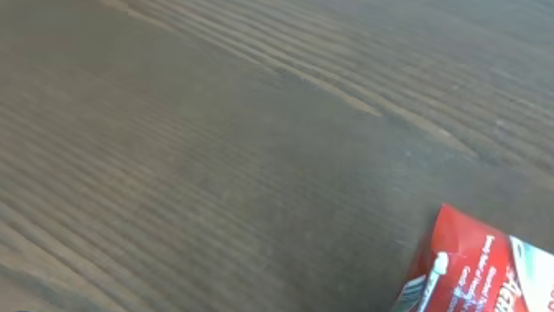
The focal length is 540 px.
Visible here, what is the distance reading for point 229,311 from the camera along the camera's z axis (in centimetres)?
23.8

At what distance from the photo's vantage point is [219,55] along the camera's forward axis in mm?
360

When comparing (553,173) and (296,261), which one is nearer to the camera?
(296,261)

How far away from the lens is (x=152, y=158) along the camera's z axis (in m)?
0.294

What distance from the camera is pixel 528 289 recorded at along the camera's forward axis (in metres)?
0.216

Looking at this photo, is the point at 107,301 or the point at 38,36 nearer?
the point at 107,301

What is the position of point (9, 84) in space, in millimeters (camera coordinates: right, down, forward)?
(-162, -43, 326)

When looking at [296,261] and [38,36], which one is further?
[38,36]

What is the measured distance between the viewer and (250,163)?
29.7 centimetres

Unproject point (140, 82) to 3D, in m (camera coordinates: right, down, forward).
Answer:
(-0.085, -0.046, 0.335)

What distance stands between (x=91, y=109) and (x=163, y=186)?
2.93 inches

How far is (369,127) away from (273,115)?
0.058 meters

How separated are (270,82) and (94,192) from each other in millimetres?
130

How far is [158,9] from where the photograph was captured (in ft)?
1.284

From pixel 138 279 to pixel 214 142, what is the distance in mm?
93

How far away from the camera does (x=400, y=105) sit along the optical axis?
1.110ft

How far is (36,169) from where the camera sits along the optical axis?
0.283m

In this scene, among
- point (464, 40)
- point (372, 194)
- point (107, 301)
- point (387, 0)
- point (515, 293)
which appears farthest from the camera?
point (387, 0)

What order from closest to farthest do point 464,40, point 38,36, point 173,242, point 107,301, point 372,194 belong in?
point 107,301
point 173,242
point 372,194
point 38,36
point 464,40

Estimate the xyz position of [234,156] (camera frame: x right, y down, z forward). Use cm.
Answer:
(-2.4, 0.0, 29.9)

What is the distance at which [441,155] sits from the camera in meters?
0.312

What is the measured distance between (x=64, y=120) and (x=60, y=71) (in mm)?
46

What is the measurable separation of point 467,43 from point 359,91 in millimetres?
108
